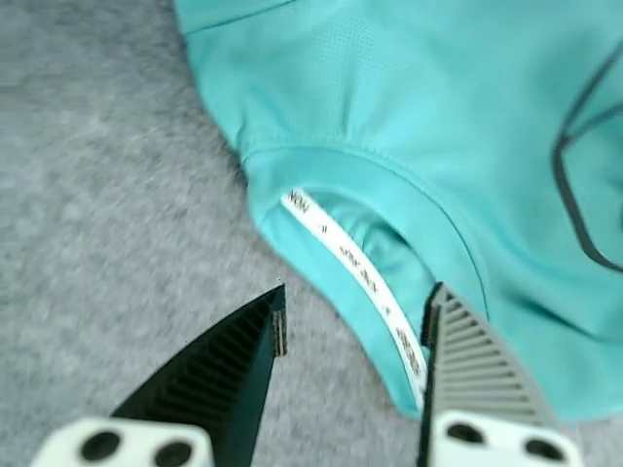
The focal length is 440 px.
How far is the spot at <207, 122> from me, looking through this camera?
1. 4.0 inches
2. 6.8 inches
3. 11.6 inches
2
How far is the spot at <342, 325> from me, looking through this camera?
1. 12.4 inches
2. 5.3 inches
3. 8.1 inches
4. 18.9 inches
3
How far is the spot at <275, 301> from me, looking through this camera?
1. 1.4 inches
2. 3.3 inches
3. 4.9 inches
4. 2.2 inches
3
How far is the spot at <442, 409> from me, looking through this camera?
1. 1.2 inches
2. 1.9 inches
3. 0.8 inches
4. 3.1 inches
4
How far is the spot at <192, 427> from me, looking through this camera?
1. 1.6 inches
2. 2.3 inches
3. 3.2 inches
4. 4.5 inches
3
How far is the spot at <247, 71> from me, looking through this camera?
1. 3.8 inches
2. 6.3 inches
2
